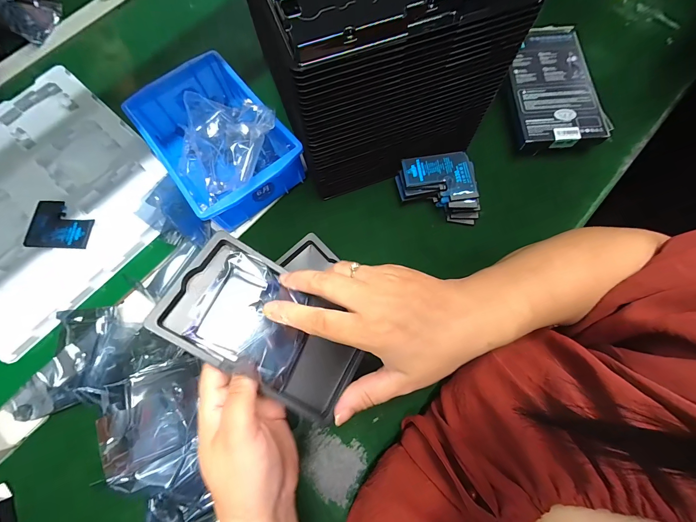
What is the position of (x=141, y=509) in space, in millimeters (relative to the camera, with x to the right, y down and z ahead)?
(-195, 235, 284)

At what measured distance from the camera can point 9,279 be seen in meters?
0.363

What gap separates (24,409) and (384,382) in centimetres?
38.1

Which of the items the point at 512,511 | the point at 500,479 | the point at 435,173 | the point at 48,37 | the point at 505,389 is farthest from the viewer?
the point at 48,37

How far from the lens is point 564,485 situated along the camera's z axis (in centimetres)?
17.6

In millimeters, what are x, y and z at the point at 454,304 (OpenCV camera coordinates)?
(75, 30, 211)

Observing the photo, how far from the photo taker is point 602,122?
1.158 feet

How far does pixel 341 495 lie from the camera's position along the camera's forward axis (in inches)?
11.26

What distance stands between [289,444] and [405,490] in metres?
0.093

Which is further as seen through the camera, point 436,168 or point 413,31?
point 436,168

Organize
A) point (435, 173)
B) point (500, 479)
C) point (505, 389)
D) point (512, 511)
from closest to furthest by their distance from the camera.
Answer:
point (512, 511)
point (500, 479)
point (505, 389)
point (435, 173)

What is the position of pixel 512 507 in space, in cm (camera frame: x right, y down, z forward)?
(10.1, 15.1, 18.4)

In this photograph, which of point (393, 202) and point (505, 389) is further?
point (393, 202)

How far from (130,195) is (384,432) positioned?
0.418 metres

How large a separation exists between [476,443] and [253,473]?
0.525 ft

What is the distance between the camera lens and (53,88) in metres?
0.439

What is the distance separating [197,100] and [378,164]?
264 mm

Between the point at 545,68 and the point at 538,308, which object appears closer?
the point at 538,308

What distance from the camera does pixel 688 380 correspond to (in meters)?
0.174

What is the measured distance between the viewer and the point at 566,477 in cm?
17.7

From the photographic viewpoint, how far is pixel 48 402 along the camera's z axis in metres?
0.315

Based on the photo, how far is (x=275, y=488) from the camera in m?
0.194

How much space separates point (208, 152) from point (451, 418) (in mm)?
406
